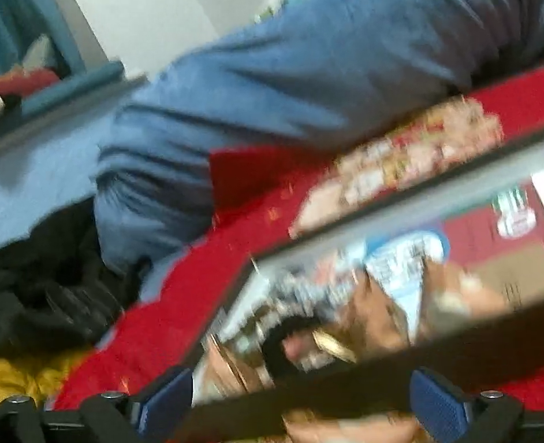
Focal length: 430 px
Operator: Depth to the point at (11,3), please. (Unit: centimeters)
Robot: Approximately 130 centimeters.
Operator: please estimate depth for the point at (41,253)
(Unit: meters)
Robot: Approximately 0.75 meters.
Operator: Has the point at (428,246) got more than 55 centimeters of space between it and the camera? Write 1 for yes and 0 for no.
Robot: 0
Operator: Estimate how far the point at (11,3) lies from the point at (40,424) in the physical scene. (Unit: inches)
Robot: Approximately 72 inches.
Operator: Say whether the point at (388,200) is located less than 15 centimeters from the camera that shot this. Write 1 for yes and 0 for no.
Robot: 0
